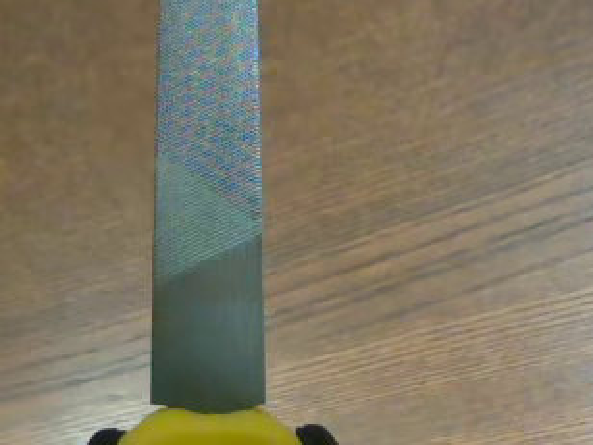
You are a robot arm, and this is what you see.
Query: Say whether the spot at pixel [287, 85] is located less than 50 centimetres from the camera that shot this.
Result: Yes.
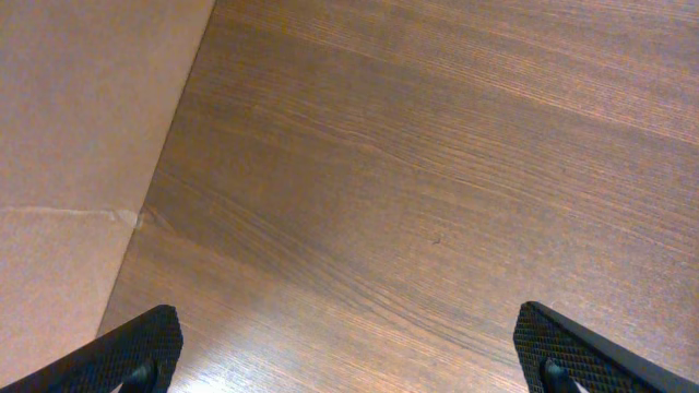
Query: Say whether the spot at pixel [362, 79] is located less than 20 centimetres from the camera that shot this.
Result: No.
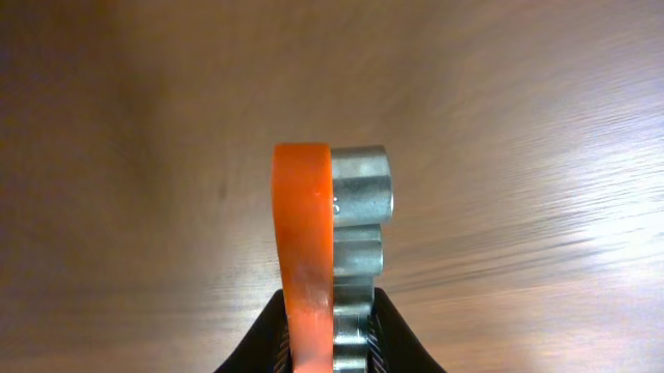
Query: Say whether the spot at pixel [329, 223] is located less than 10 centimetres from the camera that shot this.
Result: Yes.
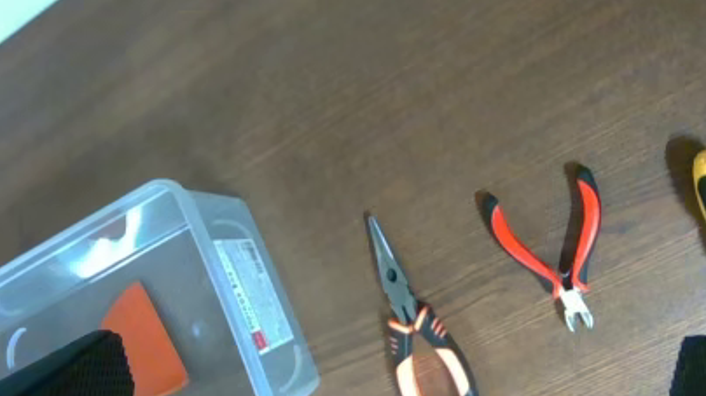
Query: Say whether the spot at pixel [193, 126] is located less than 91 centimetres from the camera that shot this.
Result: Yes.
